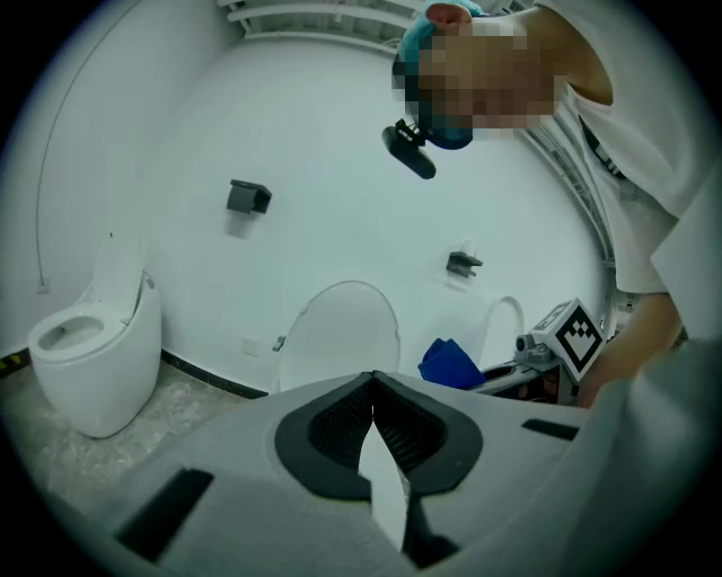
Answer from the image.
The camera sees pixel [393, 286] at a depth of 85.0 cm.
The camera sees pixel [220, 262] at a depth of 68.8 cm.
In camera coordinates, pixel [258, 149] has a depth of 64.9 cm.
The straight-line distance between pixel [393, 286] and pixel [220, 262] is 87.6 cm.
A string stretched from pixel [344, 220] to pixel [476, 167] would measure 95.7 cm.
The depth of pixel [291, 290] exceeds that of pixel [452, 401] by 70.1 cm.
